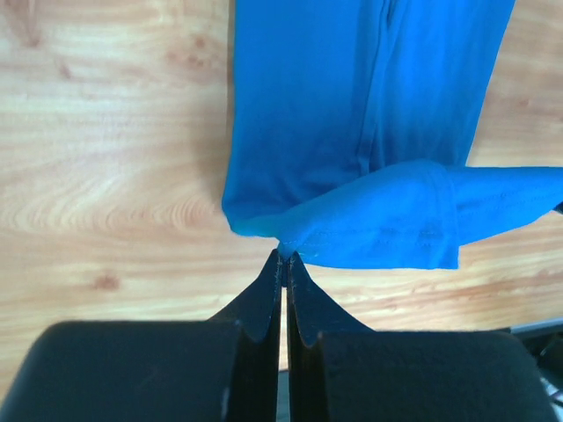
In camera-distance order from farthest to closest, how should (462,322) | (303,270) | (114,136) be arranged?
(462,322) > (114,136) > (303,270)

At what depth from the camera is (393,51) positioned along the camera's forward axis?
23.9 cm

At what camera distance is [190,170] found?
234 millimetres

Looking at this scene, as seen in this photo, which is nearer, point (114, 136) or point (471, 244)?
point (114, 136)

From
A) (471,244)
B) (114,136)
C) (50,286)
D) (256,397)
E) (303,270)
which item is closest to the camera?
(256,397)

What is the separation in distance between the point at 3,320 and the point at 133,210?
0.12 metres

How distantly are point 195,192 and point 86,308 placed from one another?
119mm

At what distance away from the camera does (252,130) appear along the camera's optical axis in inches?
9.18

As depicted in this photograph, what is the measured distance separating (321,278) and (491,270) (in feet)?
0.67

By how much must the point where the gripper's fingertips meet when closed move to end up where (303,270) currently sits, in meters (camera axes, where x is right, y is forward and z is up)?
(0.007, -0.030, 0.001)

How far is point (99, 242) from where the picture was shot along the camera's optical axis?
0.767 ft

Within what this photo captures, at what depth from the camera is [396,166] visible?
0.20 m

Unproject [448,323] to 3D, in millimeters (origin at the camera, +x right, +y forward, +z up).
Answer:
(181, 384, -125)

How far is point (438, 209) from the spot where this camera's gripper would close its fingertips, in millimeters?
97

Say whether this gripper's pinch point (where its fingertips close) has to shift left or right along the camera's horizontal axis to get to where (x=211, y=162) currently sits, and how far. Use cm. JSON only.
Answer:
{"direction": "left", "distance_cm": 5.1}

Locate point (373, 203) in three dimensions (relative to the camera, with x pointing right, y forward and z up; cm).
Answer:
(4.4, 17.6, 0.5)

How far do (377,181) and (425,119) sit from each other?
0.388ft

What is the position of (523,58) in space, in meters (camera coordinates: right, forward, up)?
(0.195, 0.279, 0.128)

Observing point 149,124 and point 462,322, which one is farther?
point 462,322

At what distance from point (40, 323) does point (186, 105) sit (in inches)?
7.38

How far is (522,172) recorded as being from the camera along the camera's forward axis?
0.20m

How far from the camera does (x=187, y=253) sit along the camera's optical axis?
10.10 inches

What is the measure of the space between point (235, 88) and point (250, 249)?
120mm

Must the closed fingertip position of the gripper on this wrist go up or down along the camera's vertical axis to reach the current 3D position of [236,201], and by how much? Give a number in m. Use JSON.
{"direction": "up", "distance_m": 0.029}

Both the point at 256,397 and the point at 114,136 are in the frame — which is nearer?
the point at 256,397

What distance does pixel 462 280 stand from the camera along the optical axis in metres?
0.36

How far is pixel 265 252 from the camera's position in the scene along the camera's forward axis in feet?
0.90
